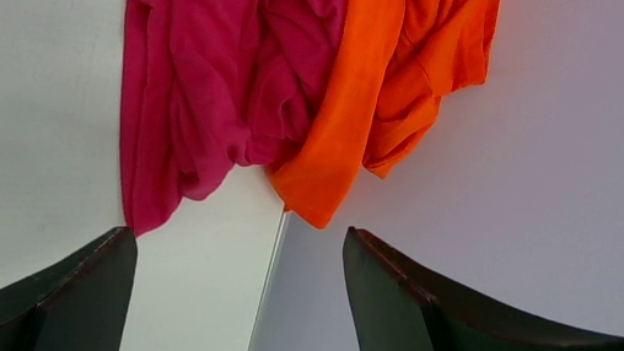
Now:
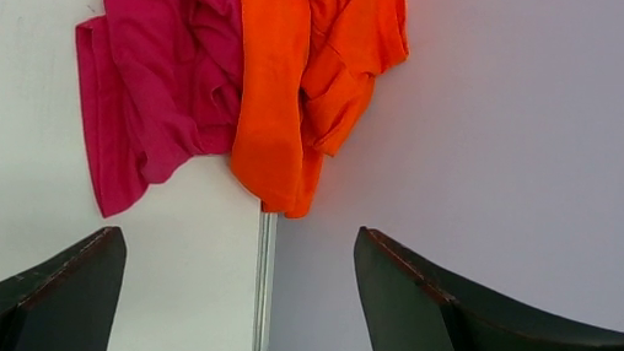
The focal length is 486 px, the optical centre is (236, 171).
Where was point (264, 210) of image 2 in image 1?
[284, 210]
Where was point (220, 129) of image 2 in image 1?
[274, 141]
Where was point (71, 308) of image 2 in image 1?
on the gripper
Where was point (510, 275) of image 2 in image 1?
hidden
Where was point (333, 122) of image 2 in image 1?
[396, 147]
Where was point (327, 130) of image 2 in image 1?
[386, 154]
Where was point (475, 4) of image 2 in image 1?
[584, 45]
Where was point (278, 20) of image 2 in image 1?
[377, 29]
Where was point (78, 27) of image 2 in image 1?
out of view
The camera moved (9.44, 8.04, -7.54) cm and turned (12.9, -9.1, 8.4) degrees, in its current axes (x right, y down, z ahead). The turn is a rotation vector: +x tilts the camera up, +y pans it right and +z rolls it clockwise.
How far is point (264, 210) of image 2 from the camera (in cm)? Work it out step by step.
Same point in image 1: (284, 210)
Lens distortion: small
Without the rotation = (284, 210) rotated by (-12.9, 9.1, -8.4) degrees = (382, 313)
Parallax in x = 382 − 264 = 118 px
Pixels from centre = 382 − 236 = 146 px
Depth = (focal length × move right − pixels from centre × move ahead) / parallax = (486 × 9.44 − 146 × (-7.54)) / 118 = (4587.84 − (-1100.84)) / 118 = 5688.68 / 118 = 48.2 cm
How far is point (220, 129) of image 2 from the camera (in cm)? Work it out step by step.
Same point in image 1: (274, 141)
Lens distortion: small
Without the rotation = (274, 141) rotated by (-12.9, 9.1, -8.4) degrees = (357, 240)
Parallax in x = 357 − 220 = 137 px
Pixels from centre = 357 − 236 = 121 px
Depth = (focal length × move right − pixels from centre × move ahead) / parallax = (486 × 9.44 − 121 × (-7.54)) / 137 = (4587.84 − (-912.34)) / 137 = 5500.18 / 137 = 40.1 cm
